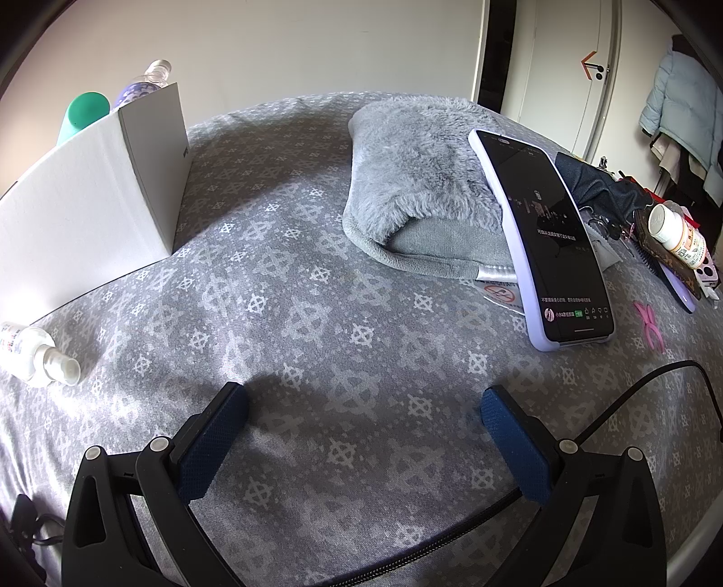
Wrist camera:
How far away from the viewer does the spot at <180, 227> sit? 17.8 centimetres.
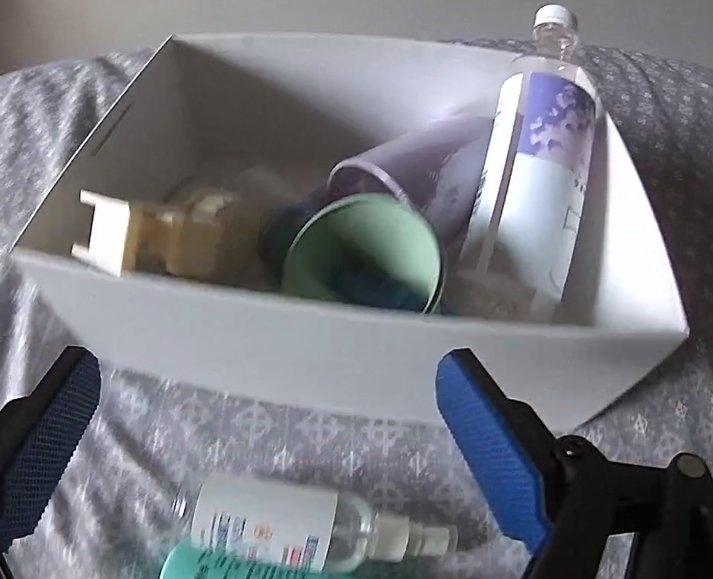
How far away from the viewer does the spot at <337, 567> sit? 17.5 centimetres.
